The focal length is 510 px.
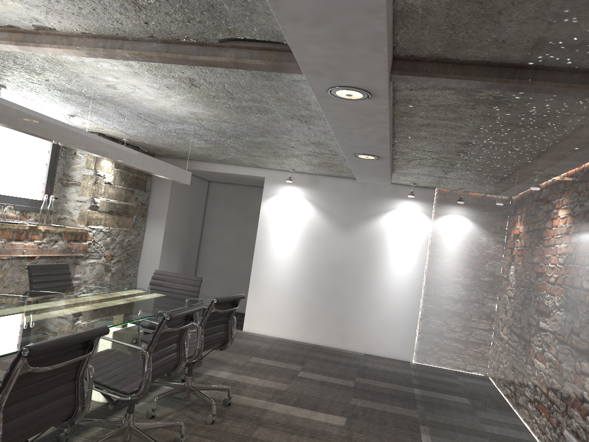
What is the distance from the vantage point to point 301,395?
4.30 meters

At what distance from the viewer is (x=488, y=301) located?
213 cm

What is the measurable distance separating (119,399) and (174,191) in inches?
189

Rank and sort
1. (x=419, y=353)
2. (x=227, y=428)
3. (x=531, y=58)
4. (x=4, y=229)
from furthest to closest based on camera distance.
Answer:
1. (x=419, y=353)
2. (x=4, y=229)
3. (x=227, y=428)
4. (x=531, y=58)

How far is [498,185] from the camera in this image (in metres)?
2.26

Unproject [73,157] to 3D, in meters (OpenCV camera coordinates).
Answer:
(-2.48, -0.71, 5.73)

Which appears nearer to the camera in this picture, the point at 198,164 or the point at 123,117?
the point at 123,117

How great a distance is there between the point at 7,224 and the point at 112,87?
184 centimetres

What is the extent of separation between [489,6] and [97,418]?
312 centimetres

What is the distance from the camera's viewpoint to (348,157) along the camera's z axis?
4.18 meters

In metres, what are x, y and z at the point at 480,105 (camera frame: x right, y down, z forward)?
(1.00, -0.62, 2.75)

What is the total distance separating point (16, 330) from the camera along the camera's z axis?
2.32m

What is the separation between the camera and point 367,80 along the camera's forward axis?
217cm

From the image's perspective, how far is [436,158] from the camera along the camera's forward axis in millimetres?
4398

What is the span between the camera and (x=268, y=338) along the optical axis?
6.44 metres

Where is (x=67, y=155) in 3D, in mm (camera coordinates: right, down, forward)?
(-2554, -733, 5726)

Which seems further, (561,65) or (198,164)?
(198,164)

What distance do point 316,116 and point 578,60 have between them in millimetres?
2253

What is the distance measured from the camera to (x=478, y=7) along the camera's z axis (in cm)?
170

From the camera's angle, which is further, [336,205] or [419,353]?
[336,205]

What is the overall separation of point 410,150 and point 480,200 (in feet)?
5.15

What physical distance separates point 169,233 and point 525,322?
239 inches

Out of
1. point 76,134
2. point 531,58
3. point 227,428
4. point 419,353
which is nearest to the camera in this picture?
point 531,58
